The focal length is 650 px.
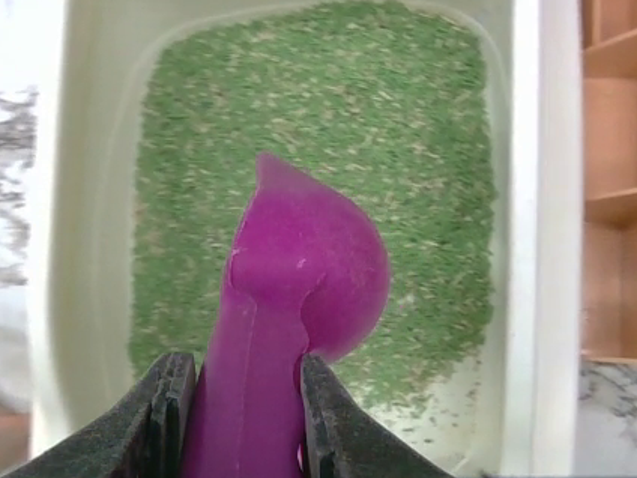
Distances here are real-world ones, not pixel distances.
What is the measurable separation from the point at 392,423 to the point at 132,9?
1.014 ft

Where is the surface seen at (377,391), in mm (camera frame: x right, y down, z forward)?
(36, 96, 406)

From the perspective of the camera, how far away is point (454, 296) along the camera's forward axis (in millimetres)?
406

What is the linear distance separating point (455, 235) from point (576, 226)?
0.314ft

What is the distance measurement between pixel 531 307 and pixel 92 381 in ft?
0.844

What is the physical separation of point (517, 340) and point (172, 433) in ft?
0.649

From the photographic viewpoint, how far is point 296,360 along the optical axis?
0.454 feet

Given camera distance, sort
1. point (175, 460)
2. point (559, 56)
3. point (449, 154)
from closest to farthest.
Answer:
point (175, 460) → point (559, 56) → point (449, 154)

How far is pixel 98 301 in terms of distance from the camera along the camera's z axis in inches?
16.05

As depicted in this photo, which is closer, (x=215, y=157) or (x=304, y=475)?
(x=304, y=475)

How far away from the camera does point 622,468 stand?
38.3 centimetres

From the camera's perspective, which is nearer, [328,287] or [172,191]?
[328,287]

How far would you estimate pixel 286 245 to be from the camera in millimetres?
176

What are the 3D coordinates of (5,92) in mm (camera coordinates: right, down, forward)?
(-238, -111, 484)

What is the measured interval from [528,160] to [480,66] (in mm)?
166

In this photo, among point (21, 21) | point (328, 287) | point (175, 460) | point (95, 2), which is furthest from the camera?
point (21, 21)

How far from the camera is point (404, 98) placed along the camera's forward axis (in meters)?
0.427

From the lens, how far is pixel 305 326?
0.548 ft

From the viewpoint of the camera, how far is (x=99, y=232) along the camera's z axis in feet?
1.358

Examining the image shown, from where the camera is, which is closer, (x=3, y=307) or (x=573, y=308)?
(x=573, y=308)

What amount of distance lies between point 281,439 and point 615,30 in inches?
14.00

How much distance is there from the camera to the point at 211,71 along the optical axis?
443 mm

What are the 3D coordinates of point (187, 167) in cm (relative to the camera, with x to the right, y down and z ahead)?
(-8.8, -4.7, 43.5)
